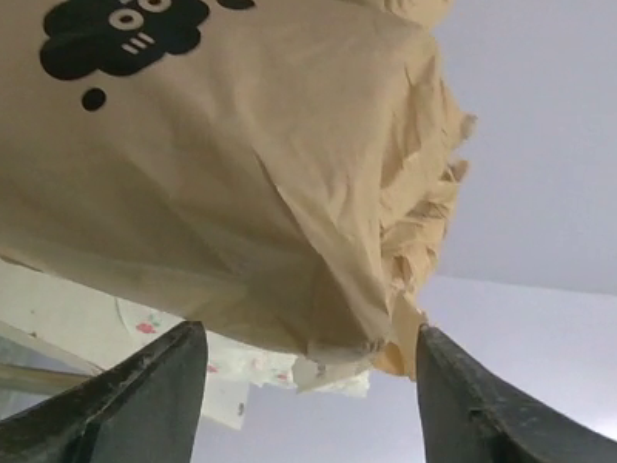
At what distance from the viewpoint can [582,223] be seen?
0.695 metres

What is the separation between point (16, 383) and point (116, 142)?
0.521 metres

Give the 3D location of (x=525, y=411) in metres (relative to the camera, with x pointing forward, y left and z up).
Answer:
(0.087, -0.032, -0.027)

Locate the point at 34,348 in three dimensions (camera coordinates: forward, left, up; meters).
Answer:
(0.246, 0.111, -0.047)

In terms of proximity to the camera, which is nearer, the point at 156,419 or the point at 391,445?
the point at 156,419

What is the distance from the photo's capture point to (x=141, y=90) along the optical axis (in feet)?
0.499

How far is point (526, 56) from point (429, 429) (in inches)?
16.49

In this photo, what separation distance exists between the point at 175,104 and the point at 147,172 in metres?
0.018

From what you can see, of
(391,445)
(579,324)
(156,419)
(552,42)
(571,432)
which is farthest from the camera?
(579,324)

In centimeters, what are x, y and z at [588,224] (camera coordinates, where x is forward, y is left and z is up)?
(69.6, -33.0, 0.8)

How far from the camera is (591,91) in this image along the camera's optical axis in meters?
0.496

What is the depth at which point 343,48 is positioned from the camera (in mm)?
174

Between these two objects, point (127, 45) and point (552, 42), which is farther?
point (552, 42)

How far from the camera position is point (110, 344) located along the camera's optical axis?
28.3 cm

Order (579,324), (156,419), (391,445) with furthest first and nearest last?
(579,324) > (391,445) > (156,419)

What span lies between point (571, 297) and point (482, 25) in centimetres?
54.2

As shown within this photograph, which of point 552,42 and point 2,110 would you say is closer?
point 2,110

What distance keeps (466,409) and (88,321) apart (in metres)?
0.209

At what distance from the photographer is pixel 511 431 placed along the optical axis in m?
0.078

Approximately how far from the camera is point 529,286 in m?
0.877

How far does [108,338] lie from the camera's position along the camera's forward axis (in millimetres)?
280

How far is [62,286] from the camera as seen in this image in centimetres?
23.8

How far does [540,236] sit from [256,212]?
2.215 feet
